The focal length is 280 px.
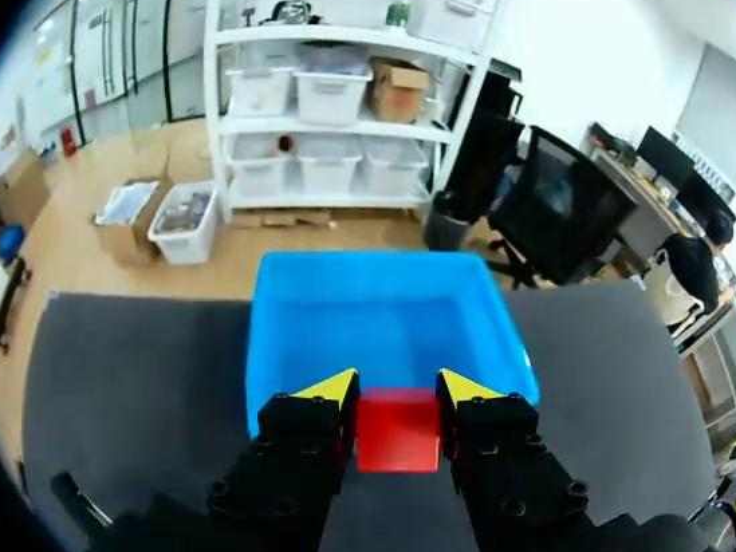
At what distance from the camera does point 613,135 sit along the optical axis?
1376 mm

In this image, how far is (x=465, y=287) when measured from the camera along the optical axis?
0.307 metres

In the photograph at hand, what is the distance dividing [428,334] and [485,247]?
1382 millimetres

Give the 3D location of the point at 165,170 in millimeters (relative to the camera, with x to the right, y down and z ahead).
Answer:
(-1104, -537, 1152)

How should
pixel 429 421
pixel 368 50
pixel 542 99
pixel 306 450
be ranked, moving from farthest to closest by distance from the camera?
pixel 542 99 → pixel 368 50 → pixel 429 421 → pixel 306 450

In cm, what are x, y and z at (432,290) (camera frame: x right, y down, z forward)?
(7.4, 1.6, 31.9)

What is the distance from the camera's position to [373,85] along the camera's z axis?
1.079 meters

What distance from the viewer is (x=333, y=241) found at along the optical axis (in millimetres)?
1384

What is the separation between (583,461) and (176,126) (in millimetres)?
3448

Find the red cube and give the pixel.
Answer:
(398, 429)

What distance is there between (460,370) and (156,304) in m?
0.359

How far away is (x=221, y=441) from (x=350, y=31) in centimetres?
120.3

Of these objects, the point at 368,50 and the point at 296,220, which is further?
the point at 296,220

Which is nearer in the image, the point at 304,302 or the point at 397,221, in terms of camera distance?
the point at 304,302

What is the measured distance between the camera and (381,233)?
1.467m

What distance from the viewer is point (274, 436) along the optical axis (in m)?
0.073

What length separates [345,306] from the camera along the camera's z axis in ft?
1.015

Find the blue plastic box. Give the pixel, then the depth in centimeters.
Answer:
[373, 319], 30.4 centimeters

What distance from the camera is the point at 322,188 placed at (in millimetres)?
1335
